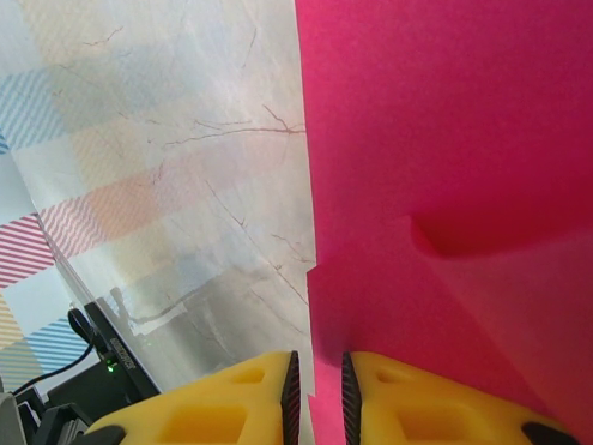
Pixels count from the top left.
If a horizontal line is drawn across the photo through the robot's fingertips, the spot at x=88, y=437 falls below it.
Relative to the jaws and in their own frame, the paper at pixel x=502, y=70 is 1.8 cm right, 6.3 cm up and 1.8 cm back.
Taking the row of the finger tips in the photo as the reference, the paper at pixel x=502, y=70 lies above it.
